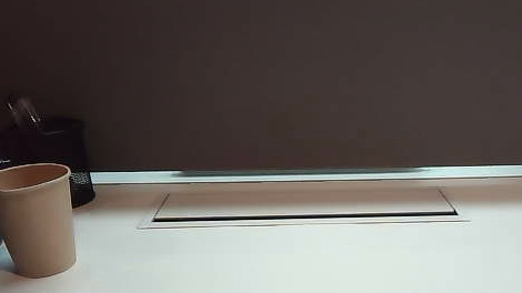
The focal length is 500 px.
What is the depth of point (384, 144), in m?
0.712
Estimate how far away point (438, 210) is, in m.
0.642
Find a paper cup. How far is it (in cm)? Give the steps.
Position in the image: (31, 220)
Edges: (23, 164), (30, 277)
Span in the image = √((30 - 23)² + (277 - 164)²) = 113 px
Physical span ≈ 11.3 cm
Depth = focal length · physical span / span in the image = 500 · 11.3 / 113 = 50.0 cm
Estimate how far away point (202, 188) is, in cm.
71.3
